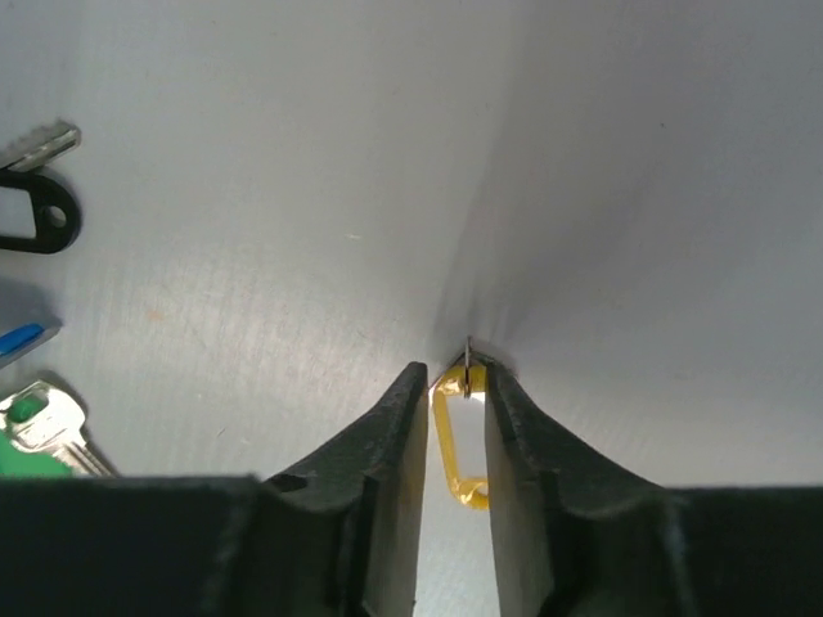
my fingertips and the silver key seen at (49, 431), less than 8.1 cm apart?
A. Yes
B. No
B
